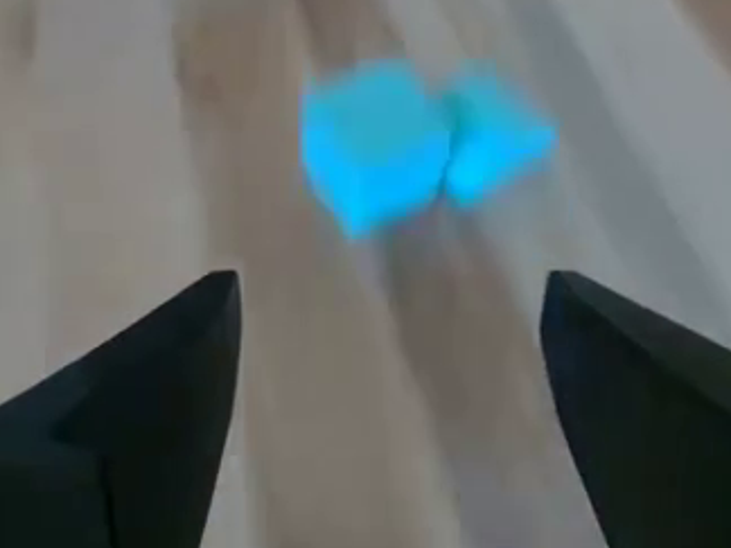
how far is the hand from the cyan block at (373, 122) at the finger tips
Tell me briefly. 8.8 cm, roughly.
